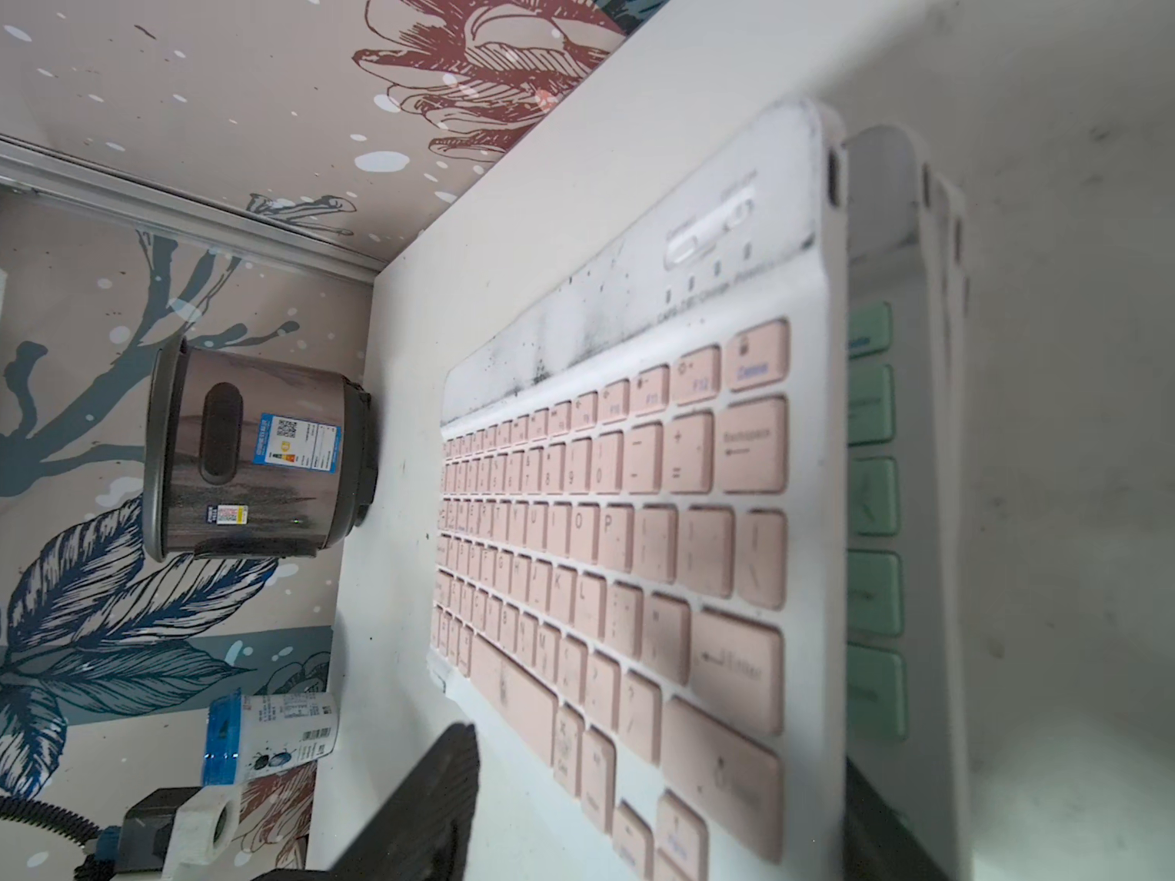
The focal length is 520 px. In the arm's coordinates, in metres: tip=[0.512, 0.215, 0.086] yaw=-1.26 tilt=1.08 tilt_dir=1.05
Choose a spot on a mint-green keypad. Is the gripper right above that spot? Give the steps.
Mint-green keypad: at (874, 570)
Where the gripper would land: (651, 746)
Error right in the picture ≈ 0.031 m
Error up in the picture ≈ 0.030 m
Picture right, in the arm's axes = (cos(yaw), sin(yaw)) = (cos(-1.26), sin(-1.26)) = (0.306, -0.952)
Picture up, in the arm's axes = (-sin(yaw), cos(yaw)) = (0.952, 0.306)
Move = error right * picture right + error up * picture up = 0.031 * (0.306, -0.952) + 0.030 * (0.952, 0.306) = (0.038, -0.020) m
New position = tip + move = (0.512, 0.215) + (0.038, -0.020) = (0.550, 0.195) m
Length of the move = sqrt(0.038^2 + (-0.020)^2) = 0.043 m
Lined up (within 0.02 m)? 0.043 >= 0.02, so no
